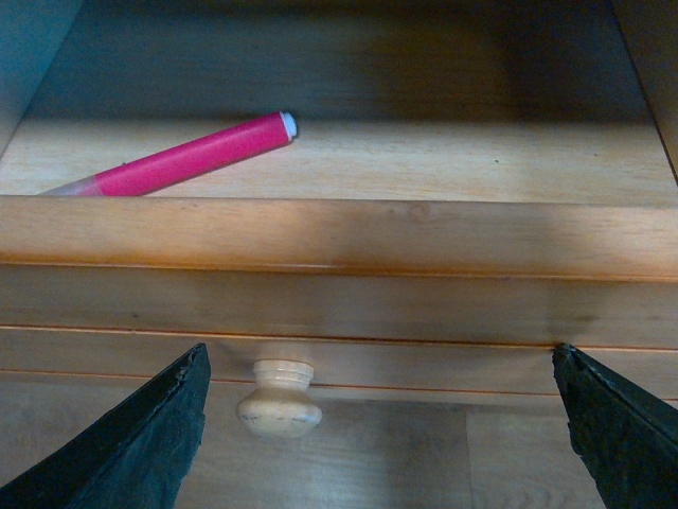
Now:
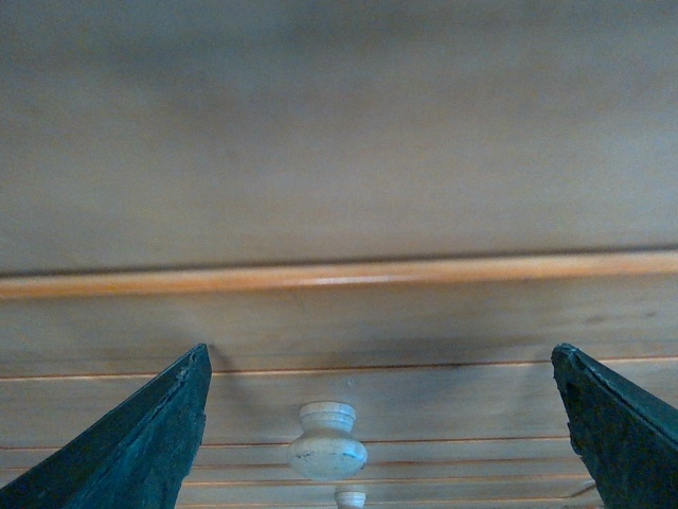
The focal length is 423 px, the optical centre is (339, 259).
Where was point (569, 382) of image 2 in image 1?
on the gripper
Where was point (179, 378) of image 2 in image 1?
on the gripper
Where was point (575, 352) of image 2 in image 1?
on the gripper
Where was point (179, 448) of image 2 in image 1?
on the gripper
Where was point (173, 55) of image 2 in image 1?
out of view
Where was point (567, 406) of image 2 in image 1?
on the gripper
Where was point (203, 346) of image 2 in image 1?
on the gripper
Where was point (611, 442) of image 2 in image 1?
on the gripper
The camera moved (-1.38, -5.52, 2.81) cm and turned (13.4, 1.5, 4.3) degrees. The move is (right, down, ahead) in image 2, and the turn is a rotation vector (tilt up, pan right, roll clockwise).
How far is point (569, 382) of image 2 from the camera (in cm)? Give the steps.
Match in image 1: it moves with the camera, so can't triangulate
Depth ≈ 8.8 cm
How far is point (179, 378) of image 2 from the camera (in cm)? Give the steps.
Match in image 1: it moves with the camera, so can't triangulate
Depth ≈ 8.3 cm
